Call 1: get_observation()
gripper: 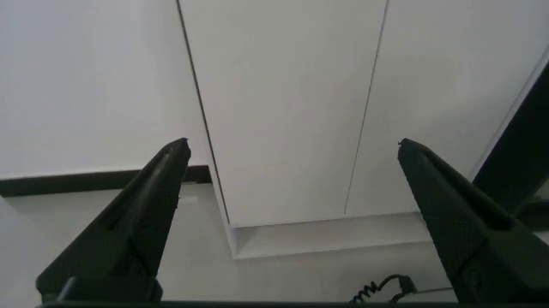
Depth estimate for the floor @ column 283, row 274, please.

about 48.2 cm

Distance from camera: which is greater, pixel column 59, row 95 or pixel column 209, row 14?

pixel column 59, row 95

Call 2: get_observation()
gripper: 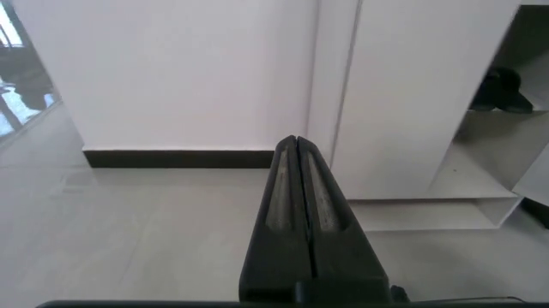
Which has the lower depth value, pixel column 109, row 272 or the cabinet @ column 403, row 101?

the cabinet @ column 403, row 101

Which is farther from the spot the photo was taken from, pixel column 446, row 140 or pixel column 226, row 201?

pixel column 226, row 201

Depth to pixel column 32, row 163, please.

about 62.5 cm

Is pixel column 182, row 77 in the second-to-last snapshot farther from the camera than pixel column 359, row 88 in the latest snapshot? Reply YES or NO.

YES

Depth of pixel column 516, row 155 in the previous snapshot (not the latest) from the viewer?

about 37.5 cm

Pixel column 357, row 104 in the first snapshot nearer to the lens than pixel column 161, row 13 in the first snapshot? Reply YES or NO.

YES

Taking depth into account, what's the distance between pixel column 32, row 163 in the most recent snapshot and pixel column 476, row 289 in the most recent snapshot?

about 92.3 cm

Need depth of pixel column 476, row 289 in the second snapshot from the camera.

about 46.0 cm

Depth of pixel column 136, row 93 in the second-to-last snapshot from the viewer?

about 48.9 cm

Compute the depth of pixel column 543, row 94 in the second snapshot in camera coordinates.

about 44.7 cm

